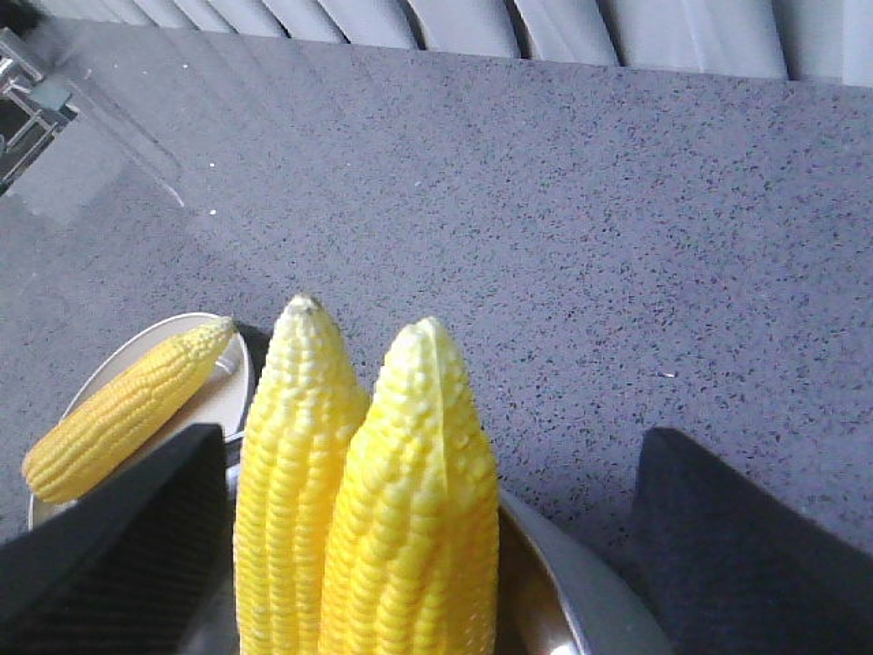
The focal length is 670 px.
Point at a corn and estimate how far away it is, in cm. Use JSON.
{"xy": [86, 446], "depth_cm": 45.4}
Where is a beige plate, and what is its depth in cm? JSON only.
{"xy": [220, 403], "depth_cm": 46.3}
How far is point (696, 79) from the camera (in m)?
0.421
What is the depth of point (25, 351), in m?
0.672
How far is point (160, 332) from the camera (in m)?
0.522
